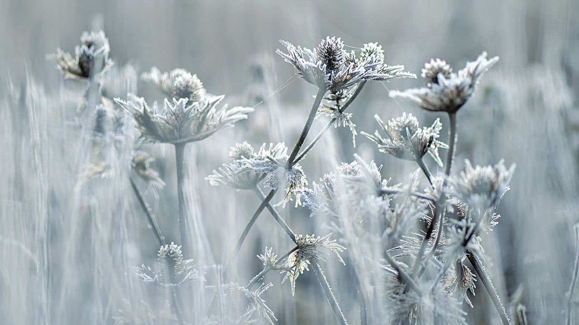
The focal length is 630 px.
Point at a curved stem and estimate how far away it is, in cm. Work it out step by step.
Location: (182, 197)
Endpoints: (178, 143), (184, 255)
Apparent size = √((184 - 178)² + (255 - 143)²) = 112 px
True size ≈ 5.1 cm
Distance = focal length × true size / apparent size = 630 × 5.1 / 112 = 28.7 cm
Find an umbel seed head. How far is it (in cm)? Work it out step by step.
Location: (331, 53)
Endpoints: (328, 36), (334, 72)
Apparent size = √((334 - 328)² + (72 - 36)²) = 36 px
True size ≈ 1.5 cm
Distance = focal length × true size / apparent size = 630 × 1.5 / 36 = 26.2 cm
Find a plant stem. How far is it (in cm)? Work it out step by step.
Location: (440, 198)
Endpoints: (417, 277), (455, 113)
Apparent size = √((455 - 417)² + (277 - 113)²) = 168 px
True size ≈ 6.2 cm
Distance = focal length × true size / apparent size = 630 × 6.2 / 168 = 23.2 cm
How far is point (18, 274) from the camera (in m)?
0.28
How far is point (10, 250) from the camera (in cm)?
28.3
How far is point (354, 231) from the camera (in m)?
0.23
